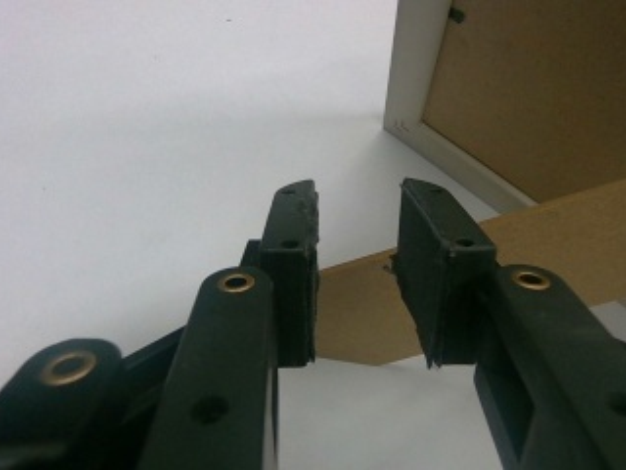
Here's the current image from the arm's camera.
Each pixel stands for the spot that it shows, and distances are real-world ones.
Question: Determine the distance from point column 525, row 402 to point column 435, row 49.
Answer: approximately 18.1 cm

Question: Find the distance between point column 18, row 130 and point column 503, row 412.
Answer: approximately 24.7 cm

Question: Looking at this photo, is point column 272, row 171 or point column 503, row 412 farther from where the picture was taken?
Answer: point column 272, row 171

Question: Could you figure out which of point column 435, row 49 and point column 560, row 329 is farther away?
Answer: point column 435, row 49

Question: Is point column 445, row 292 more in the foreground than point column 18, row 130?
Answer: yes

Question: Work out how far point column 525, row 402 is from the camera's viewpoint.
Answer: approximately 6.5 cm

